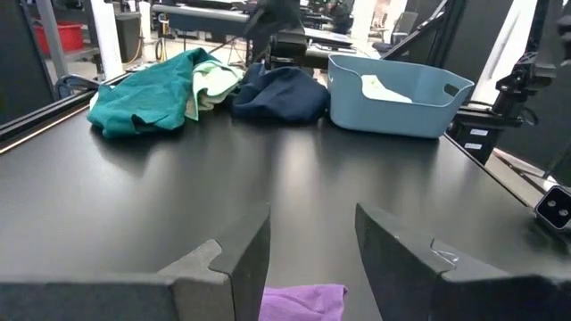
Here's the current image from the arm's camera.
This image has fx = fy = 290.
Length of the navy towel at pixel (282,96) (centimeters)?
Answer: approx. 17.9 centimeters
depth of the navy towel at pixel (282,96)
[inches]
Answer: approx. 22.6 inches
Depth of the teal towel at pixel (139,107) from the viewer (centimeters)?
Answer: approx. 48.0 centimeters
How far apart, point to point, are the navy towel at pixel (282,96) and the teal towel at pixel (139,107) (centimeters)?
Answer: approx. 25.8 centimeters
